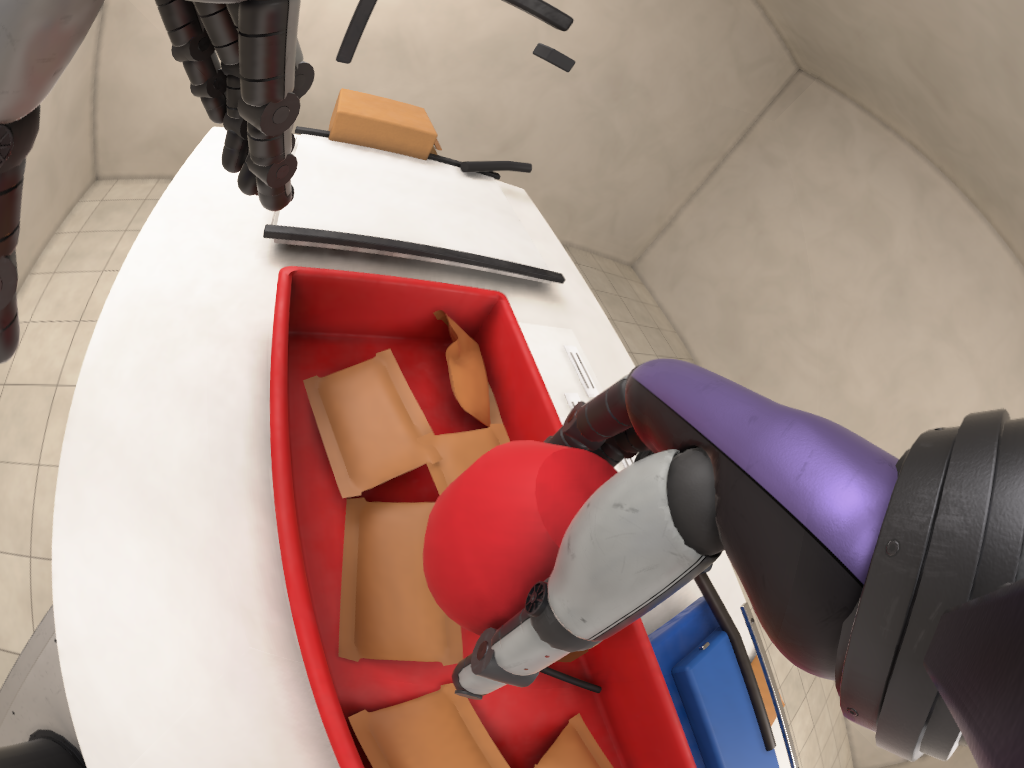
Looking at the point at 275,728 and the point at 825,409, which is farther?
the point at 825,409

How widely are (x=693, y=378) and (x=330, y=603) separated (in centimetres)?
39.1

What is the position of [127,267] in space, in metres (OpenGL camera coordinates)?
(-0.633, 0.192, -0.394)

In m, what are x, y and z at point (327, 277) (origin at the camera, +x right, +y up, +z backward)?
(-0.232, 0.134, -0.440)

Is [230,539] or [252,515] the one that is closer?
[230,539]

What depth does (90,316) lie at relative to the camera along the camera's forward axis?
0.849 meters

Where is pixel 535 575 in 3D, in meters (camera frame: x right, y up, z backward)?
(0.012, -0.097, -0.180)

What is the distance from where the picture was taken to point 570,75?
179.0cm

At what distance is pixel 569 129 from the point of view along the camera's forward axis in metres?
2.132

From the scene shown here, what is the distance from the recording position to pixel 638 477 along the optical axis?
126 millimetres

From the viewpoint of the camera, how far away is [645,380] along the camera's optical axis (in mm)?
181

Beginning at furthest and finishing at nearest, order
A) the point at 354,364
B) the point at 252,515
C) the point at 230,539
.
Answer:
the point at 354,364
the point at 252,515
the point at 230,539

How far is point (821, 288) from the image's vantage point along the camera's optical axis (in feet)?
6.778

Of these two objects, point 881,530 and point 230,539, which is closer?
point 881,530

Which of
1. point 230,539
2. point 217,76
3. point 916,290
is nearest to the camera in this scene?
point 217,76

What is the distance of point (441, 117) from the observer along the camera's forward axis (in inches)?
72.32

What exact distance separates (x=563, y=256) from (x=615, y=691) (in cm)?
105.6

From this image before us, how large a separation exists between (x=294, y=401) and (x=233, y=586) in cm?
23.9

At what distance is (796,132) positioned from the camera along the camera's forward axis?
6.592 ft

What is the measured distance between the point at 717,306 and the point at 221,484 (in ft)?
10.659

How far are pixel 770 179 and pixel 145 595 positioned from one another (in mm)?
3656

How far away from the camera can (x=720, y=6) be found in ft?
4.575

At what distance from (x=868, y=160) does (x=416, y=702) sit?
348.1 cm
